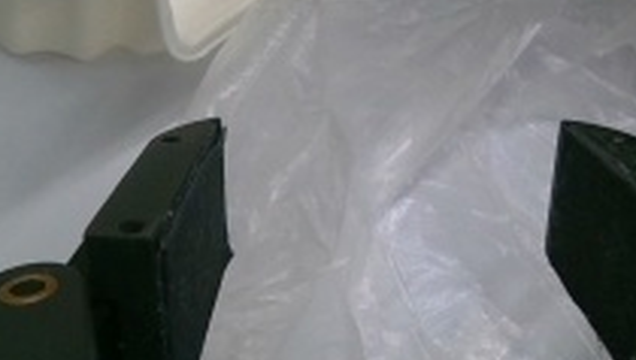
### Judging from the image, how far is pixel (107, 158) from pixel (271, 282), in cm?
6.4

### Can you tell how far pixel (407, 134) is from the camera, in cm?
23.0

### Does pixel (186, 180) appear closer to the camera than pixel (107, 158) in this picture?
yes

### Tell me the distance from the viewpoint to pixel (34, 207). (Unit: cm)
19.2

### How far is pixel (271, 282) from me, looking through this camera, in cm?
19.6

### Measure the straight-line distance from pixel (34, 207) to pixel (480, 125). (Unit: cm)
15.8

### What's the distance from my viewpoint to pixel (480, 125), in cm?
25.0

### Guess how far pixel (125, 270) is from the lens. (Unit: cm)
7.4

